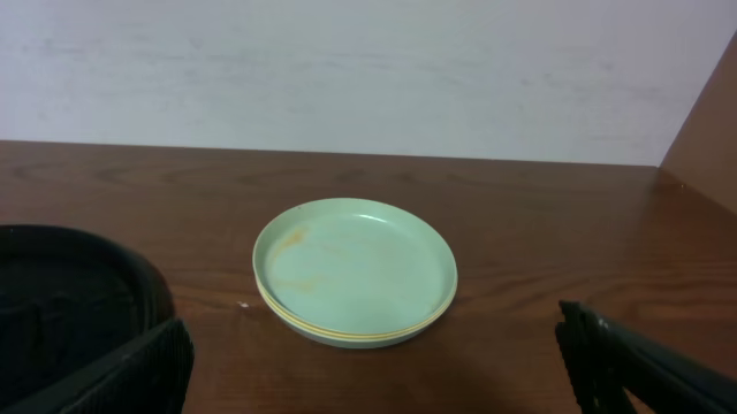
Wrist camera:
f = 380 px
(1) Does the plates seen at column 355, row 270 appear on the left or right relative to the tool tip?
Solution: Left.
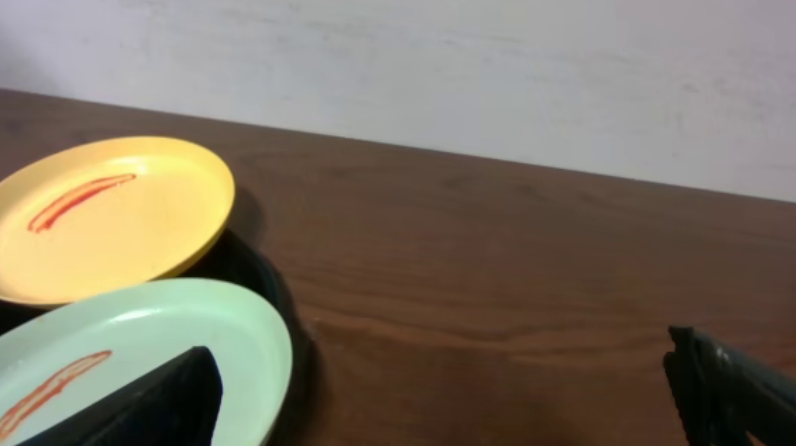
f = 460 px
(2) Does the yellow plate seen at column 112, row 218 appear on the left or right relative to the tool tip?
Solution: Left.
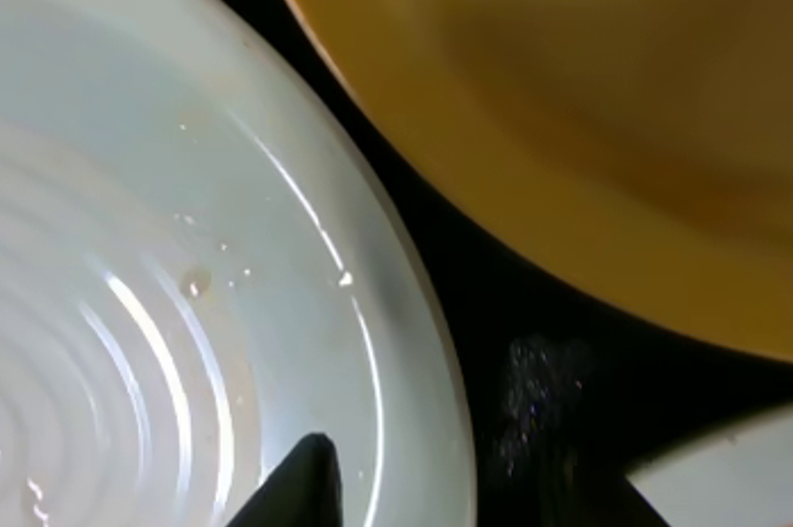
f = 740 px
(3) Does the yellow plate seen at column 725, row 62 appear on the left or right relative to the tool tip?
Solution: Right.
